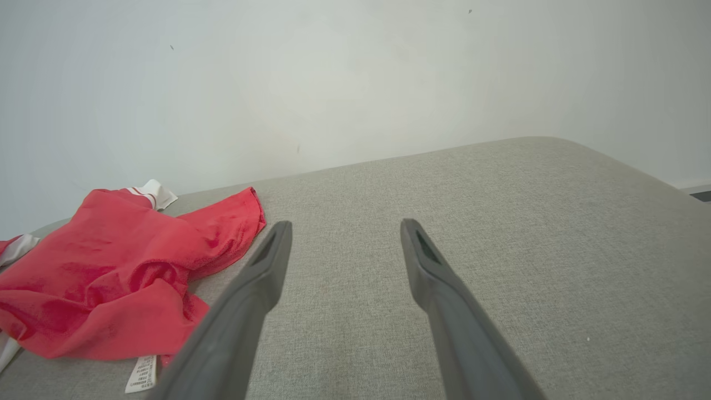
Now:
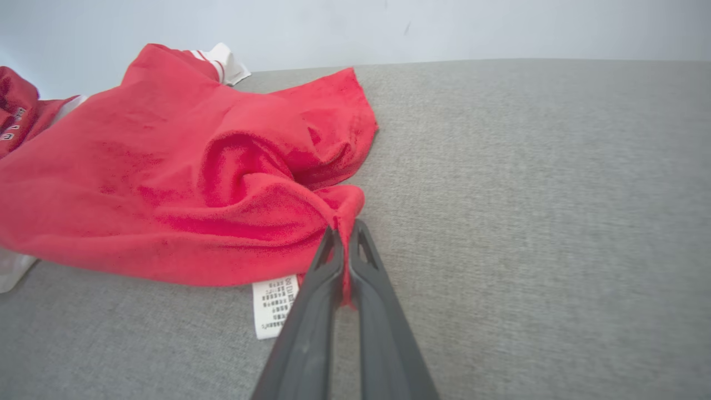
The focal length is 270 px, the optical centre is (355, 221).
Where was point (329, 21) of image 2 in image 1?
[240, 150]
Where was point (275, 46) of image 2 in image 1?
[200, 171]
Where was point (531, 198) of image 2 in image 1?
[344, 244]
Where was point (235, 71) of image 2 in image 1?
[164, 198]
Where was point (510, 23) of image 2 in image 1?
[364, 139]
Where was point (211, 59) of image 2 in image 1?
[145, 193]
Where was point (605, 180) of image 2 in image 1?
[382, 228]
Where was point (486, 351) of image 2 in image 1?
[314, 323]
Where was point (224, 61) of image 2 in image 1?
[155, 193]
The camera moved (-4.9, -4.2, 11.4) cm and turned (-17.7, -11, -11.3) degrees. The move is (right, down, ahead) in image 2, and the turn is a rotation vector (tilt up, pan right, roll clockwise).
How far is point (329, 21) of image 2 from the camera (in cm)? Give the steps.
Same point in image 1: (240, 150)
Lens distortion: small
With the camera's turn undone = (240, 150) rotated by (17.7, 11, 11.3) degrees = (311, 38)
Parallax in x = 311 − 329 = -18 px
Pixels from centre = 311 − 355 = -44 px
Depth = (focal length × move right − pixels from centre × move ahead) / parallax = (270 × (-4.9) − (-44) × 11.4) / (-18) = (-1323 − (-501.6)) / (-18) = -821.4 / (-18) = 45.6 cm
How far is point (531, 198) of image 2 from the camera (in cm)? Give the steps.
Same point in image 1: (344, 244)
Lens distortion: small
With the camera's turn undone = (344, 244) rotated by (17.7, 11, 11.3) degrees = (401, 162)
Parallax in x = 401 − 531 = -130 px
Pixels from centre = 401 − 355 = 46 px
Depth = (focal length × move right − pixels from centre × move ahead) / parallax = (270 × (-4.9) − 46 × 11.4) / (-130) = (-1323 − 524.4) / (-130) = -1847.4 / (-130) = 14.2 cm
